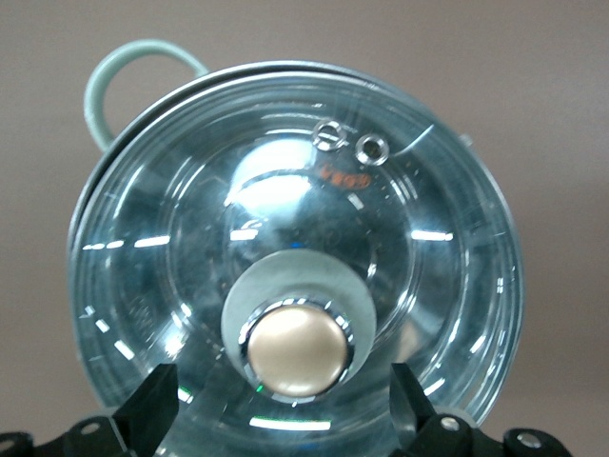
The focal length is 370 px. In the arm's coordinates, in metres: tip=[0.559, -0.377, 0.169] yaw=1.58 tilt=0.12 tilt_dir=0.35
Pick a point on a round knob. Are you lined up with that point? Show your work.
Round knob: pixel (297, 345)
Going straight down, the gripper lands at: (284, 372)
Error right in the image ≈ 0.006 m
Error up in the image ≈ 0.025 m
Image right, in the arm's axes = (cos(yaw), sin(yaw)) = (cos(1.58), sin(1.58)) = (-0.009, 1.000)
Image up, in the arm's axes = (-sin(yaw), cos(yaw)) = (-1.000, -0.009)
Move = error right · image right + error up · image up = 0.006 · (-0.009, 1.000) + 0.025 · (-1.000, -0.009) = (-0.025, 0.006) m
Target = tip + move = (0.559, -0.377) + (-0.025, 0.006) = (0.534, -0.371) m
Distance to move = √((-0.025)² + 0.006²) = 0.026 m
Lined up (within 0.02 m)? 0.026 ≥ 0.02, so no
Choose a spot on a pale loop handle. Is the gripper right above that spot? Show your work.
Pale loop handle: pixel (96, 90)
Going straight down, the gripper lands at: (284, 372)
Error right in the image ≈ -0.096 m
Error up in the image ≈ 0.131 m
Image right, in the arm's axes = (cos(yaw), sin(yaw)) = (cos(1.58), sin(1.58)) = (-0.009, 1.000)
Image up, in the arm's axes = (-sin(yaw), cos(yaw)) = (-1.000, -0.009)
Move = error right · image right + error up · image up = -0.096 · (-0.009, 1.000) + 0.131 · (-1.000, -0.009) = (-0.130, -0.097) m
Target = tip + move = (0.559, -0.377) + (-0.130, -0.097) = (0.429, -0.474) m
Distance to move = √((-0.130)² + (-0.097)²) = 0.162 m
Lined up (within 0.02 m)? 0.162 ≥ 0.02, so no
